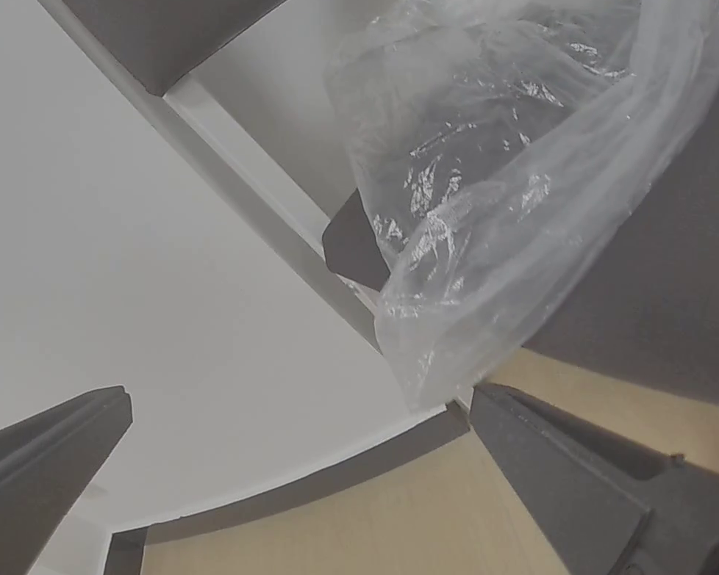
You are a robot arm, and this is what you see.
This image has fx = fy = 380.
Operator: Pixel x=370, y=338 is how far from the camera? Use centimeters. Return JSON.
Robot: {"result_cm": 43.7}
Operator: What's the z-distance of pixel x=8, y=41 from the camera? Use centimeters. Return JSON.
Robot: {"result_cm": 17.6}
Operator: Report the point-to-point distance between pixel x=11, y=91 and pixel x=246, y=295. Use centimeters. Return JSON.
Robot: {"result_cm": 28.3}
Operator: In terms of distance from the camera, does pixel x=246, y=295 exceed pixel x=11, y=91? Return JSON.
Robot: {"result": true}
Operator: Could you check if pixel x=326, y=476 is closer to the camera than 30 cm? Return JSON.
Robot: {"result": false}
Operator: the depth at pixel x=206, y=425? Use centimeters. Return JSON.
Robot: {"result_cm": 48.1}
